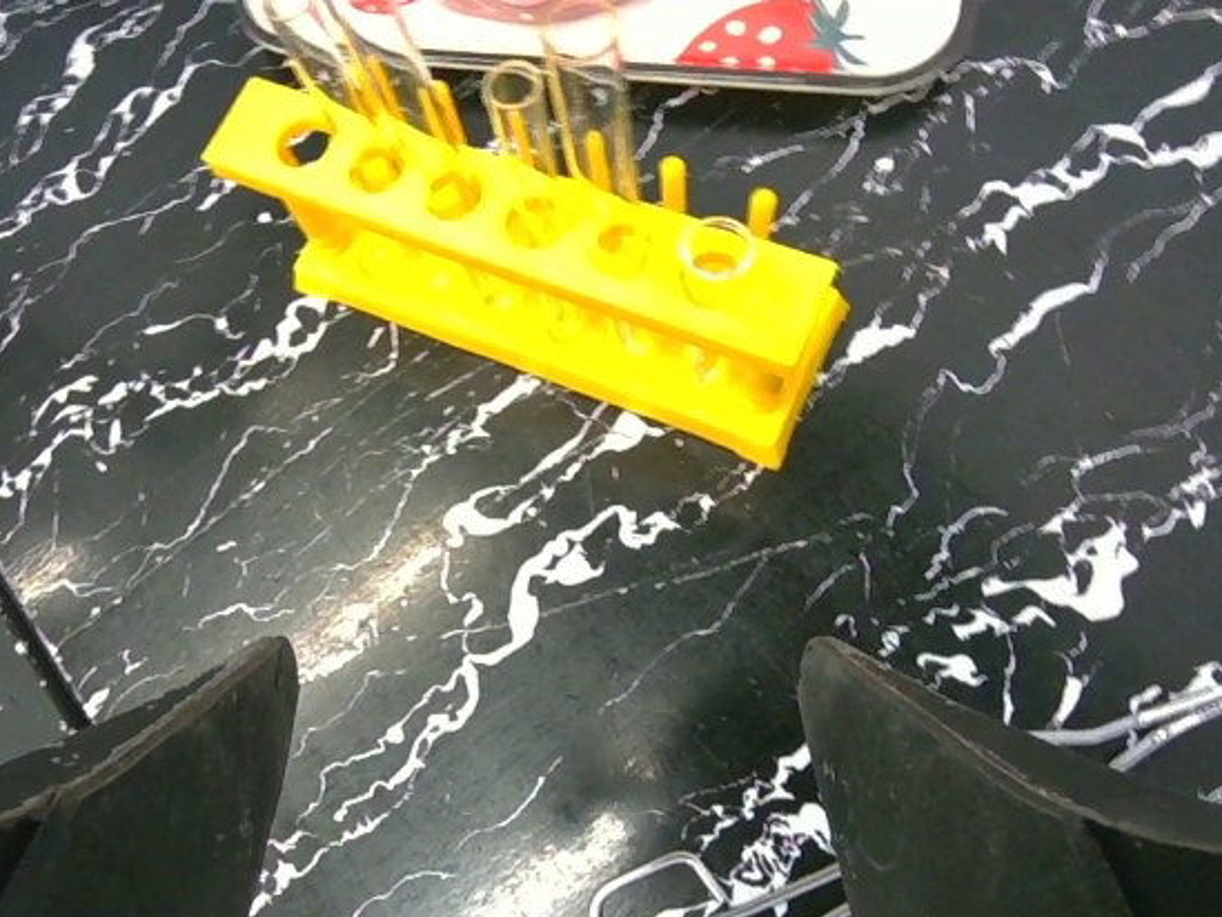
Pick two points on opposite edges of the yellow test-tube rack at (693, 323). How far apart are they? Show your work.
Real span ≈ 24.8 cm
Edge pixels: (220, 124), (826, 351)
Span in pixels = √((826 − 220)² + (351 − 124)²) = 647 px
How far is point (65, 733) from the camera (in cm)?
37.0
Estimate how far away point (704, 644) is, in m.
0.342
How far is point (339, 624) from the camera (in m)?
0.366
